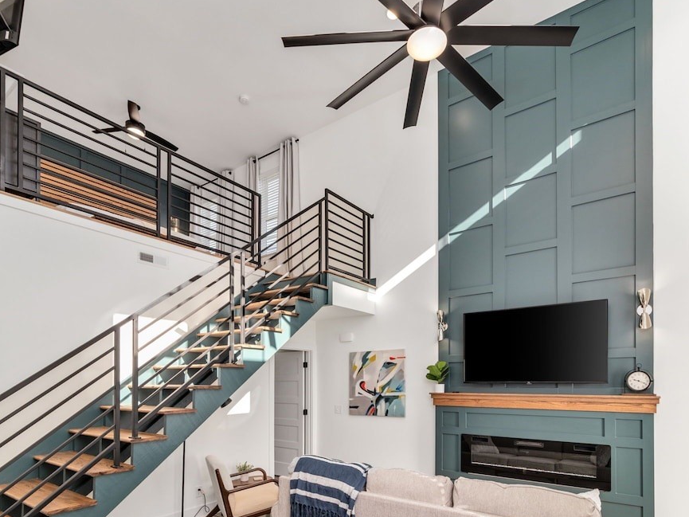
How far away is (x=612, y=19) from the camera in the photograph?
16.5ft

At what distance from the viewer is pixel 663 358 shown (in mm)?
4426

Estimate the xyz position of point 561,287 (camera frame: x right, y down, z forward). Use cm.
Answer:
(219, 29, 511)

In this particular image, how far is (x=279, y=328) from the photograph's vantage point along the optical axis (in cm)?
507

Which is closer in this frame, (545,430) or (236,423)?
(545,430)

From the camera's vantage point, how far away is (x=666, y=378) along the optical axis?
4394mm

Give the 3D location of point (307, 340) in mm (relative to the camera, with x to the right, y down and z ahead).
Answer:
(-513, 1154, 7171)

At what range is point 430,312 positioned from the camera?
19.9ft

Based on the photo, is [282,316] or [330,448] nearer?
[282,316]

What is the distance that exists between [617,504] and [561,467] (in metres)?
0.52

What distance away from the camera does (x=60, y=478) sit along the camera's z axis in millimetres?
3843

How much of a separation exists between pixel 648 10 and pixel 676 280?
2576 mm

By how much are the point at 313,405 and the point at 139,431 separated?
3475 millimetres

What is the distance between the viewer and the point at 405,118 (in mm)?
4154

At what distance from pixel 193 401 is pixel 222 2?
386 cm

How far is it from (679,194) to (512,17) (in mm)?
2577

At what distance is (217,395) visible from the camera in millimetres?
4291

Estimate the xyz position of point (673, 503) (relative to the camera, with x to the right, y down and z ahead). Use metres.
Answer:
(2.75, 2.05, 4.22)

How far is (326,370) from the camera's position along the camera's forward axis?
7103 millimetres

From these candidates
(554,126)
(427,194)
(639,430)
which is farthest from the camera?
(427,194)

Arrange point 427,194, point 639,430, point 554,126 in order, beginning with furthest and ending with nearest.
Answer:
point 427,194
point 554,126
point 639,430

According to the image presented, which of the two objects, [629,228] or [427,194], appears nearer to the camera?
[629,228]

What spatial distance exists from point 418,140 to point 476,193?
1.15m
